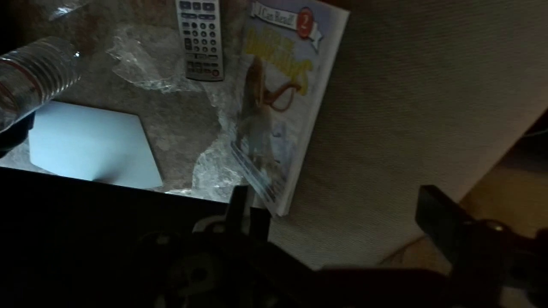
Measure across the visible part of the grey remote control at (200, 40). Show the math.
Actual span ~ 4.8 cm
Opposite edges: (183, 41), (221, 39)
Span in pixels = sqrt((221 - 183)**2 + (41 - 39)**2) = 38 px
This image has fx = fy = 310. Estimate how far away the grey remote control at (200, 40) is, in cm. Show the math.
Distance from the camera = focal length * actual span / span in pixels = 310 * 4.8 / 38 = 39.2 cm
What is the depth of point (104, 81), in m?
0.45
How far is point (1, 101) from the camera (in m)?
0.31
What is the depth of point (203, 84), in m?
0.42
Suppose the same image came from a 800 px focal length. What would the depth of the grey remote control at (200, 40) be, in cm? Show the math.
Distance from the camera = focal length * actual span / span in pixels = 800 * 4.8 / 38 = 101.1 cm
